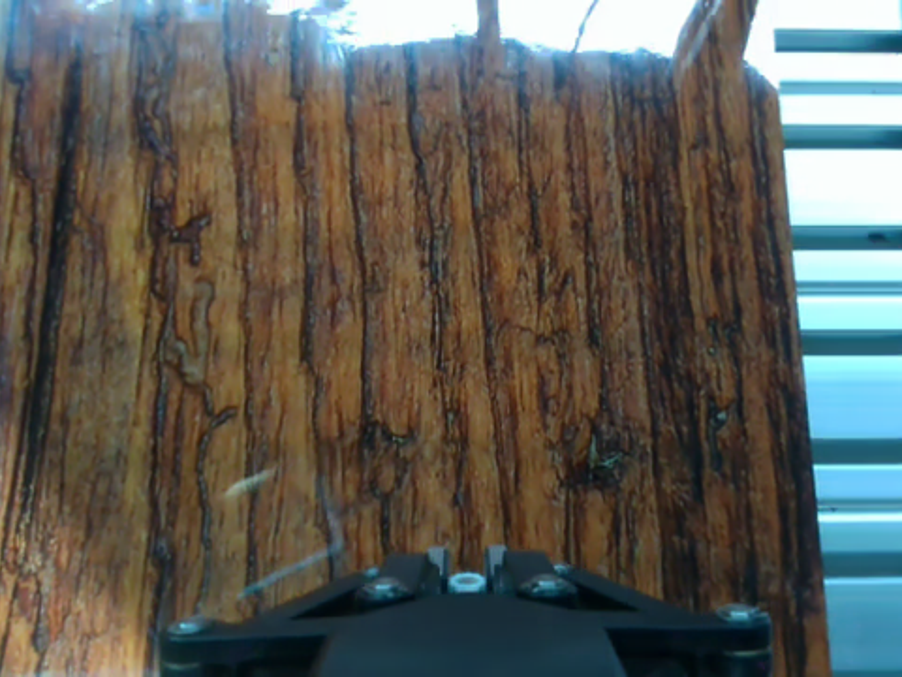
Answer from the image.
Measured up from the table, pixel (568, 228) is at 0.00 m.
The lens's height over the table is 0.30 m.
